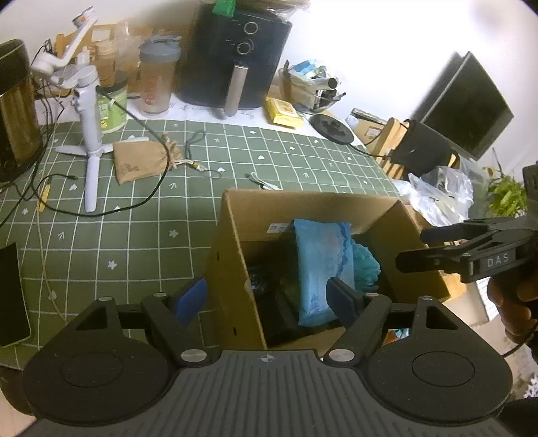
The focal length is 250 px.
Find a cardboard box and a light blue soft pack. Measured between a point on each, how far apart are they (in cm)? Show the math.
Cardboard box: pixel (382, 223), depth ≈ 35.8 cm
Light blue soft pack: pixel (323, 244), depth ≈ 28.9 cm
Difference across the image ≈ 11.4 cm
Depth difference = 35.8 − 28.9 = 6.9 cm
Distance = √(difference across the image² + depth difference²) = √(11.4² + 6.9²) = 13.3 cm
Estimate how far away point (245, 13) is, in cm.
40.4
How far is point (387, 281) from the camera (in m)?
0.343
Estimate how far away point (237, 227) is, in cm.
27.8
